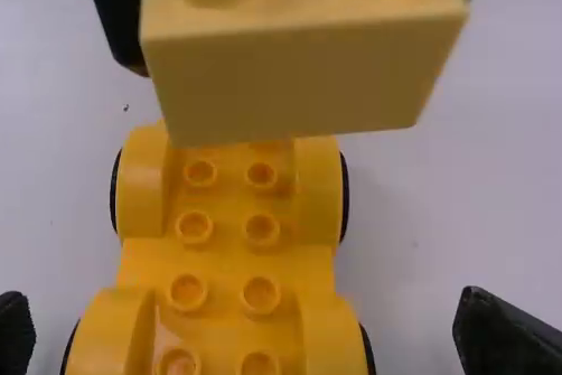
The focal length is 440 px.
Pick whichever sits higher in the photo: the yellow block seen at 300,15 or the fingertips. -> The yellow block seen at 300,15 is higher in the photo.
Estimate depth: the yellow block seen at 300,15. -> Approximately 0.044 m.
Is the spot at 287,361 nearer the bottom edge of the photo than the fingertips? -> Yes.
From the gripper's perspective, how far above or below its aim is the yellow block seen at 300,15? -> Nudge it 0.066 m up.
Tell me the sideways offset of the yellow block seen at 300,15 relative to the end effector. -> Probably 0.006 m right.
